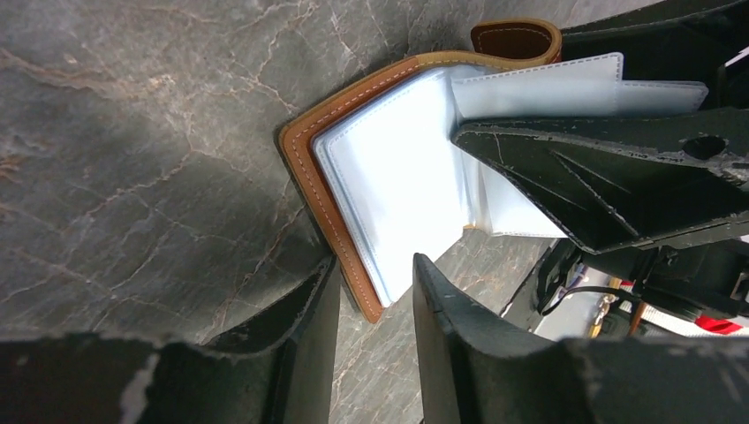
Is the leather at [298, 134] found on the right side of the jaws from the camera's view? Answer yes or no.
No
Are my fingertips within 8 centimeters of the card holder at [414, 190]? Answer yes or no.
Yes
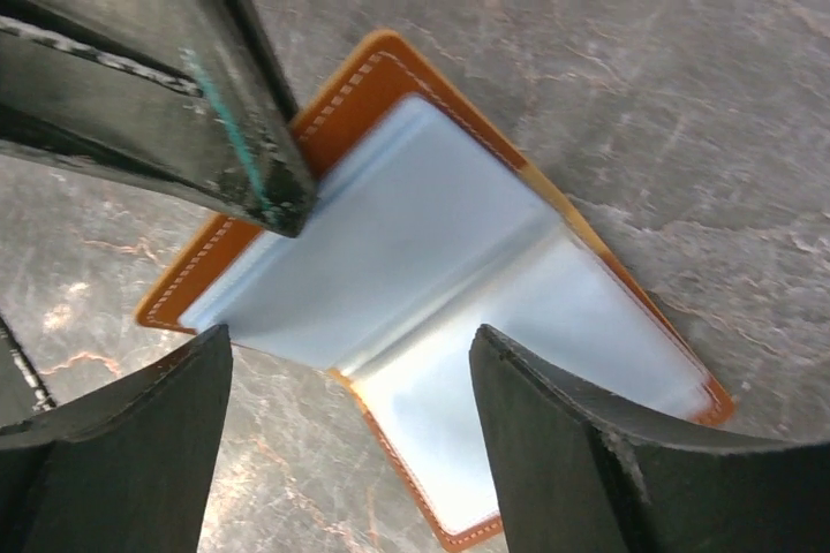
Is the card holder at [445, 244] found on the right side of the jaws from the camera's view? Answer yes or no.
Yes
